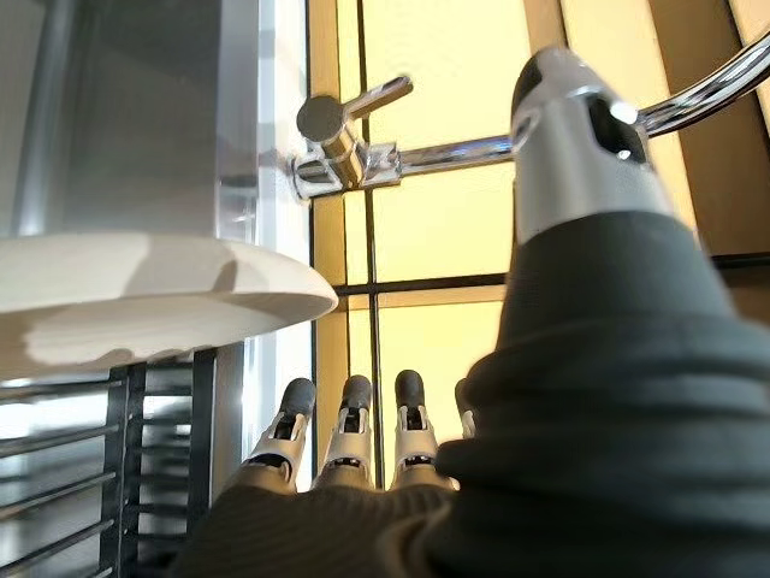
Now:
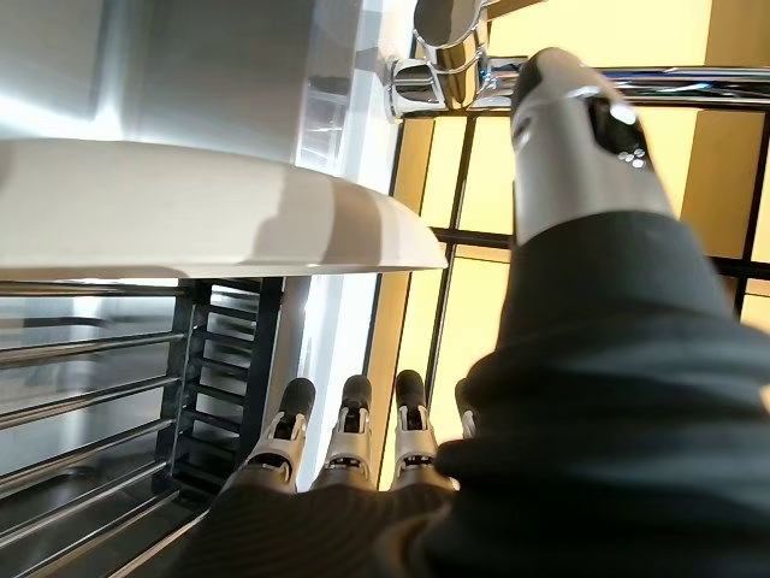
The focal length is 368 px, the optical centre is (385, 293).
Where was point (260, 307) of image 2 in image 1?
[195, 382]
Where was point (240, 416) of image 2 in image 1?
[186, 498]
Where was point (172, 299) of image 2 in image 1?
[104, 394]
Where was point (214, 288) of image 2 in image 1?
[148, 374]
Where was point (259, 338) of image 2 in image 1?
[196, 414]
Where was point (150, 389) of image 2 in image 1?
[88, 489]
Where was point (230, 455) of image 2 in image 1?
[179, 544]
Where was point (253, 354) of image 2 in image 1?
[192, 431]
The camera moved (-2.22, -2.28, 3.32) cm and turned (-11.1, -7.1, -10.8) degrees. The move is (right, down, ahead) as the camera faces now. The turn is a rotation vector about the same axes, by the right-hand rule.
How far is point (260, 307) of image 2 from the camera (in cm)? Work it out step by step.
Same point in image 1: (195, 382)
Lens distortion: small
Without the rotation = (195, 382) rotated by (11.1, 7.1, 10.8) degrees = (247, 276)
Disparity in y = 276 − 307 = -31 px
Pixels from centre = 276 − 293 = -17 px
Depth = (focal length × move down − pixels from centre × move ahead) / disparity = (368 × (-2.28) − (-17) × 3.32) / (-31) = (-839.04 − (-56.44)) / (-31) = -782.6 / (-31) = 25.2 cm
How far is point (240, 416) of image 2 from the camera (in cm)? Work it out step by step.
Same point in image 1: (186, 498)
Lens distortion: small
Without the rotation = (186, 498) rotated by (11.1, 7.1, 10.8) degrees = (229, 374)
Disparity in y = 374 − 416 = -42 px
Pixels from centre = 374 − 293 = 81 px
Depth = (focal length × move down − pixels from centre × move ahead) / disparity = (368 × (-2.28) − 81 × 3.32) / (-42) = (-839.04 − 268.92) / (-42) = -1107.96 / (-42) = 26.4 cm
